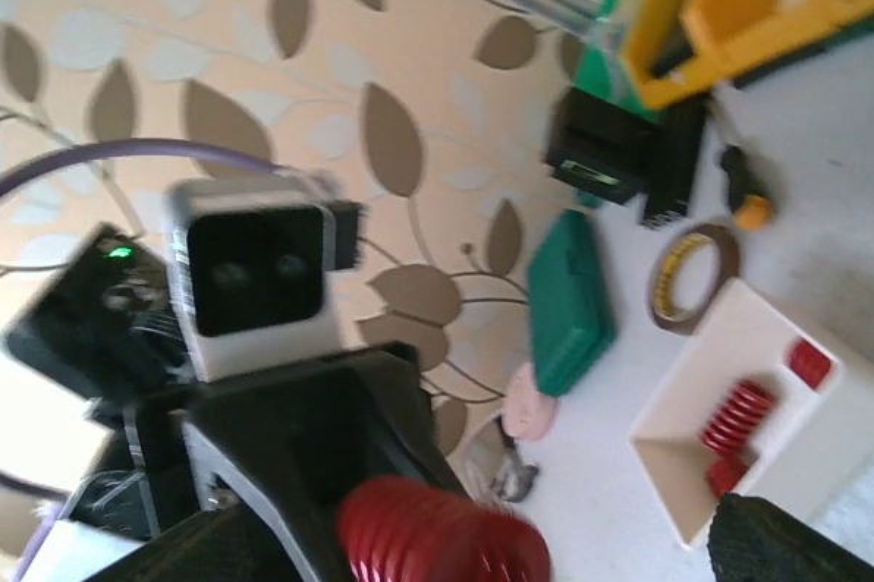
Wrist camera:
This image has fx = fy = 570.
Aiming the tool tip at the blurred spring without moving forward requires 4 mm left and 2 mm down.
